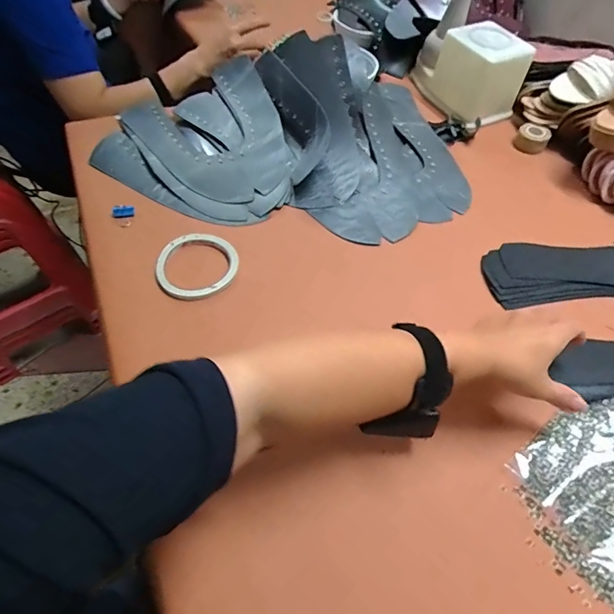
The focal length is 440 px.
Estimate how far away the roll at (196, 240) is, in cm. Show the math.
Edges: (155, 266), (239, 266)
Physical size: about 10.2 cm
Apparent size = 239 - 155 = 84 px
Distance = focal length * physical size / apparent size = 440 * 10.2 / 84 = 53.4 cm
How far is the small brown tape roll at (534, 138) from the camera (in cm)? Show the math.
Edges: (517, 131), (547, 145)
Physical size: about 5.3 cm
Apparent size = sqrt((547 - 517)^2 + (145 - 131)^2) = 33 px
Distance = focal length * physical size / apparent size = 440 * 5.3 / 33 = 70.7 cm
